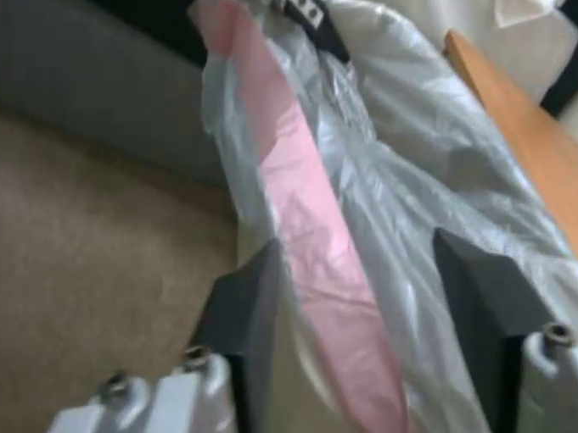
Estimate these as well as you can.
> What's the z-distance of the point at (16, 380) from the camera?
488 mm
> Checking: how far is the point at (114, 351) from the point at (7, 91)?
348 mm
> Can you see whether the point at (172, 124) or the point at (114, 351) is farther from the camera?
The point at (172, 124)
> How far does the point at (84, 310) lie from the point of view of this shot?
564 mm
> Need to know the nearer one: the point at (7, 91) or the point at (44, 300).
The point at (44, 300)
